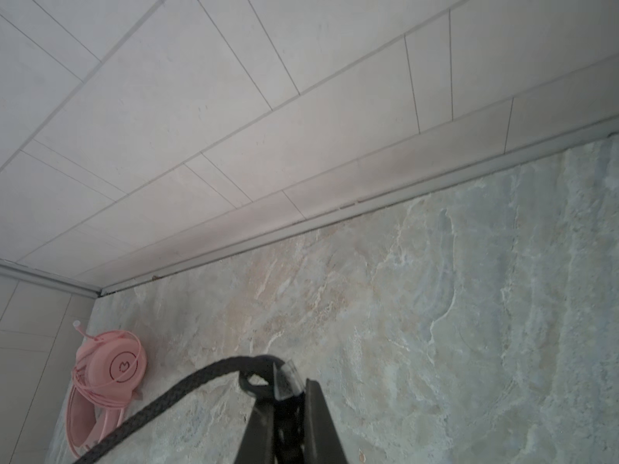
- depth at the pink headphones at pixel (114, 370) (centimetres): 44.2
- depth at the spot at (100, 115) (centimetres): 30.9
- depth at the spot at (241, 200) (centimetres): 45.6
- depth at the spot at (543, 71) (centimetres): 30.4
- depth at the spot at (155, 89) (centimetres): 29.0
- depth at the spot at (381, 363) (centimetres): 32.6
